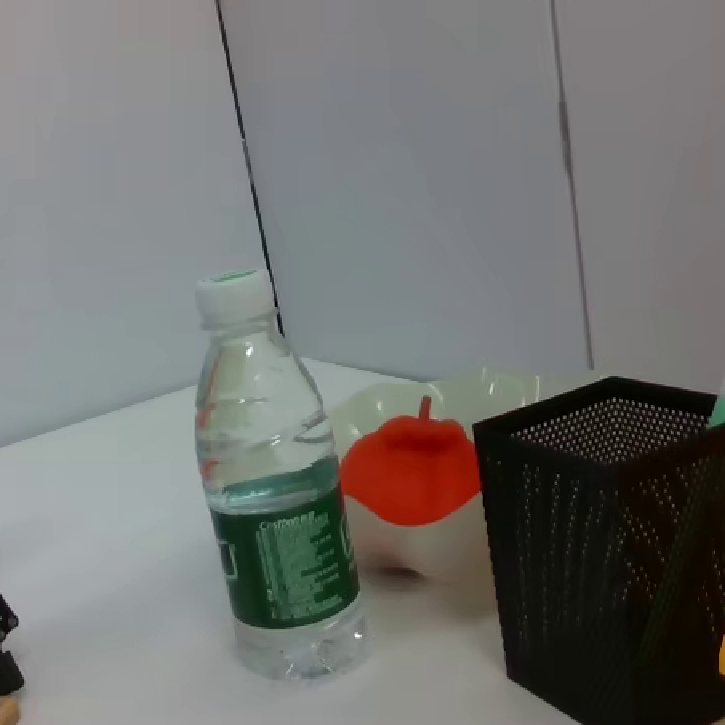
Where the bottle is the reference, is the pen holder at <607, 479> right or left of it in the photo? Answer: Right
Based on the photo, is the bottle too wide to grip with fingers that open to 0.02m? True or false? Answer: True
